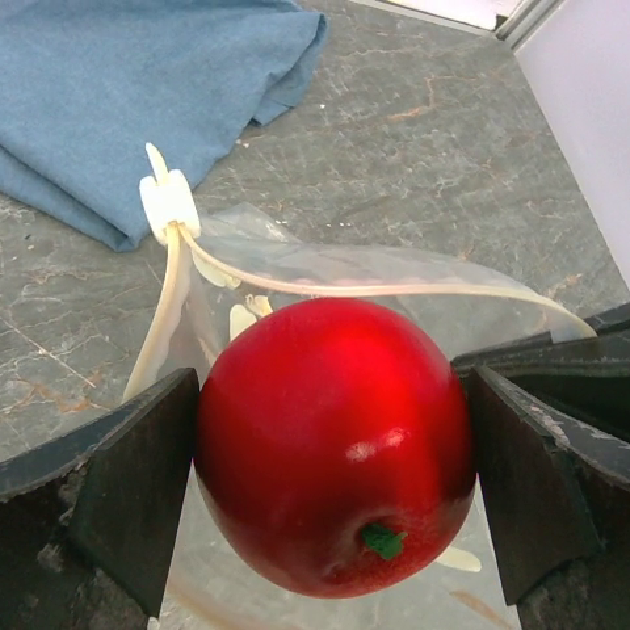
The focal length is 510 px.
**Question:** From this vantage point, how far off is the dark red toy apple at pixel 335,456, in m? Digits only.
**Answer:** 0.109

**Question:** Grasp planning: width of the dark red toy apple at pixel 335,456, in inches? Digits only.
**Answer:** 2.7

